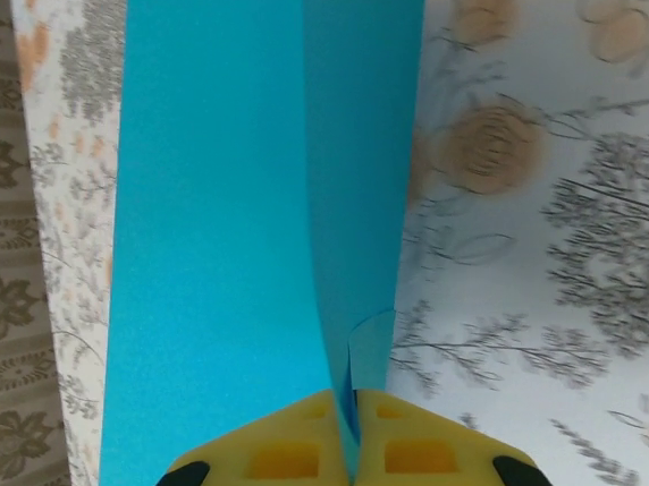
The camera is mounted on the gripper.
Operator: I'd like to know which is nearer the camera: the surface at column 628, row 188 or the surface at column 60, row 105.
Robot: Looks like the surface at column 628, row 188.
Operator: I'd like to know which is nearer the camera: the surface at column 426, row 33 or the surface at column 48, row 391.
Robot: Looks like the surface at column 426, row 33.
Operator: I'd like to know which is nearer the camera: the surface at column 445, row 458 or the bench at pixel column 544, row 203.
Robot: Looks like the surface at column 445, row 458.
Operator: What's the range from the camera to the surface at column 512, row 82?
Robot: I'd say 126 millimeters.
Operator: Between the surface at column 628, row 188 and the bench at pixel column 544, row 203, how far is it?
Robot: Somewhere around 21 millimeters.
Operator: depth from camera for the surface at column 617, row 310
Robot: 114 millimeters.
